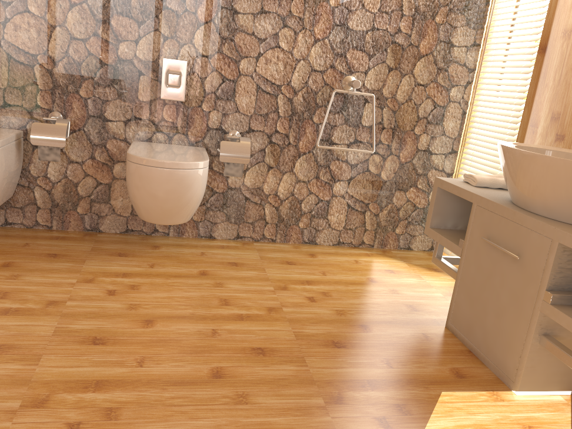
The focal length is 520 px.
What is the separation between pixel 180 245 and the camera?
2.73 meters

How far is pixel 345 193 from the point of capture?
117 inches

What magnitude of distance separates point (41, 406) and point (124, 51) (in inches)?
69.0

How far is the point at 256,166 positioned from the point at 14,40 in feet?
4.24

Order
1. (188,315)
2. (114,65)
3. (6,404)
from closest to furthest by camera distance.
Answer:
1. (6,404)
2. (188,315)
3. (114,65)

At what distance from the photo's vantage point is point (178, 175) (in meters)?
2.24

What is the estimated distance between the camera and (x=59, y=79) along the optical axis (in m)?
2.51

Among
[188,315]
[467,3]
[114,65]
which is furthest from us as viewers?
[467,3]

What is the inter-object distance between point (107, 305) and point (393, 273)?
1457 mm

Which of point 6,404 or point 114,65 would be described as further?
point 114,65

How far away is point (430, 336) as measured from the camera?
2.06m

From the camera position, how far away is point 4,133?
236 cm

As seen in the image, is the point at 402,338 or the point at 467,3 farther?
the point at 467,3

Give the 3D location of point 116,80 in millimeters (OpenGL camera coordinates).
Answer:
(-835, 660, -2558)

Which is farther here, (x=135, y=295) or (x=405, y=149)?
(x=405, y=149)

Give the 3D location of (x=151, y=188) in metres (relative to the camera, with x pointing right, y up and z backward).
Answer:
(-0.58, 0.11, -2.27)

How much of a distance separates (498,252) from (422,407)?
63 centimetres

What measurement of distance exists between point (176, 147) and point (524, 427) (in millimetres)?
1914

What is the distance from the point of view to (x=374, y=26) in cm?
274

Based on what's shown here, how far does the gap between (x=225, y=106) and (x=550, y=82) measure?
1546 millimetres

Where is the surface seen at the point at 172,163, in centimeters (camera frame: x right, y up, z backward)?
(-48, 22, -222)

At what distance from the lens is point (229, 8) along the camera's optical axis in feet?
8.45

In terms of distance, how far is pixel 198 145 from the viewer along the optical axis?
2.72 m
